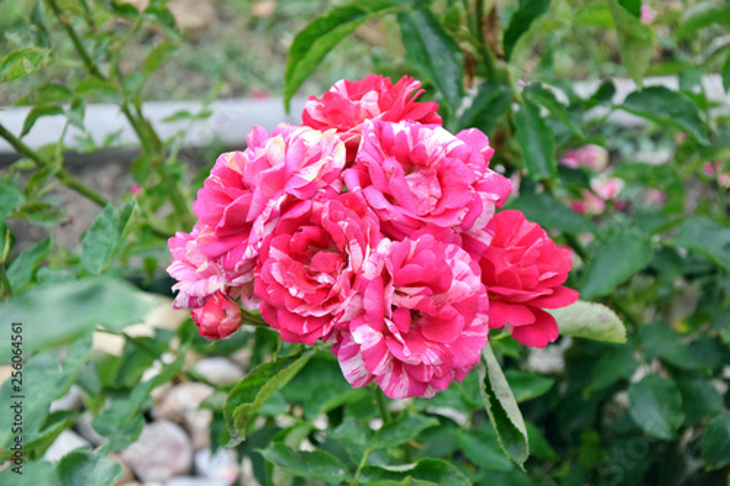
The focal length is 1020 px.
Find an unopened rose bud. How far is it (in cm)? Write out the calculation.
Pixel: (218, 317)
Endpoints: (196, 324), (240, 308)
Size in the image = √((240 - 196)² + (324 - 308)²) = 47 px
Actual size ≈ 2.1 cm
Distance = focal length × actual size / size in the image = 1020 × 2.1 / 47 = 45.6 cm
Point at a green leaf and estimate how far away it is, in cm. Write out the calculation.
Pixel: (502, 409)
Endpoints: (483, 349), (521, 466)
Size in the image = √((521 - 483)² + (466 - 349)²) = 123 px
Actual size ≈ 5.8 cm
Distance = focal length × actual size / size in the image = 1020 × 5.8 / 123 = 48.1 cm
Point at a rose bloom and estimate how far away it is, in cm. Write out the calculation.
Pixel: (262, 190)
Endpoints: (199, 251), (333, 130)
Size in the image = √((333 - 199)² + (251 - 130)²) = 181 px
Actual size ≈ 8.2 cm
Distance = focal length × actual size / size in the image = 1020 × 8.2 / 181 = 46.2 cm
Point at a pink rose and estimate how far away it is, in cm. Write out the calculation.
Pixel: (428, 180)
Endpoints: (356, 156), (502, 202)
Size in the image = √((502 - 356)² + (202 - 156)²) = 153 px
Actual size ≈ 6.9 cm
Distance = focal length × actual size / size in the image = 1020 × 6.9 / 153 = 46.0 cm
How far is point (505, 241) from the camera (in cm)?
47.1
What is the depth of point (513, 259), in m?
0.462
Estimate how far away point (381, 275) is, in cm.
43.9
